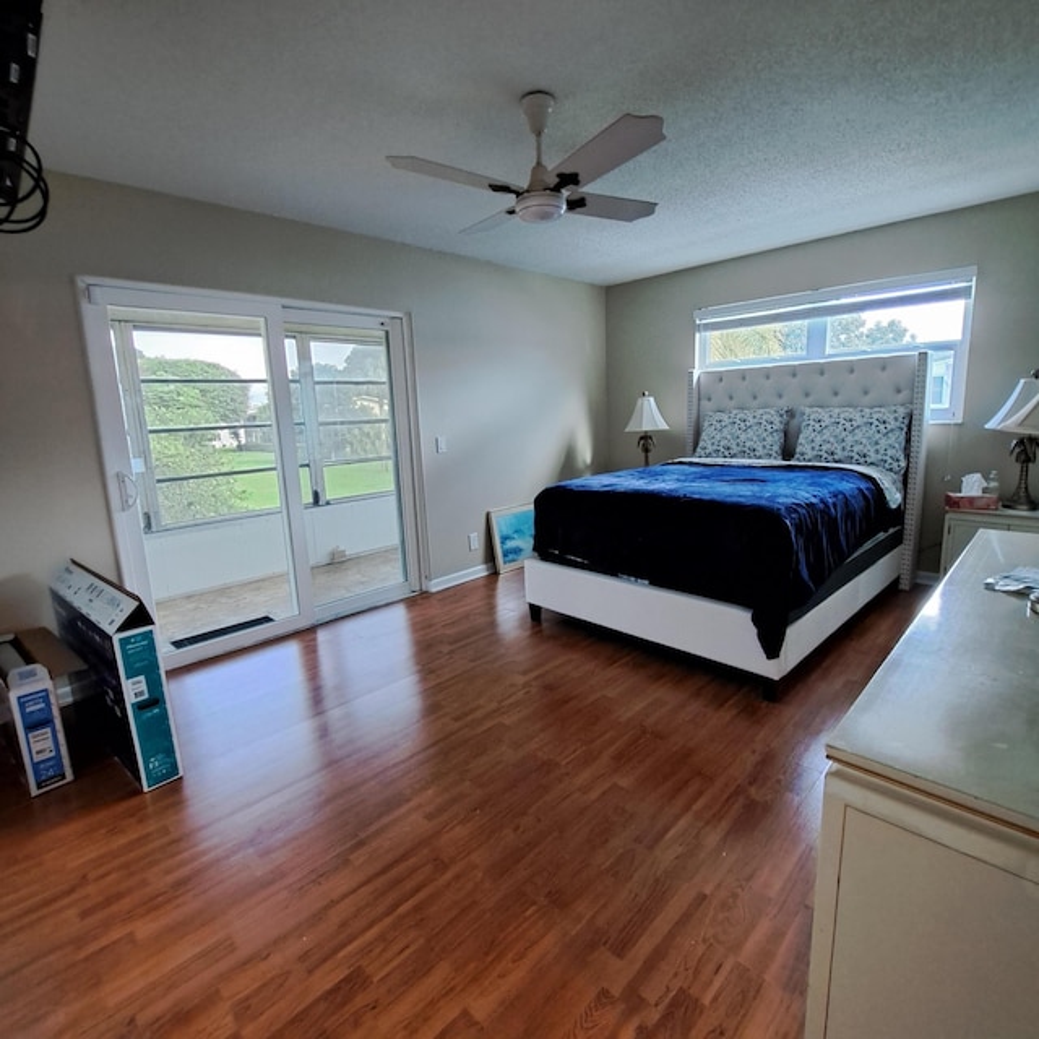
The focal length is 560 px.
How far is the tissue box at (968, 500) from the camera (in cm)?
322.9
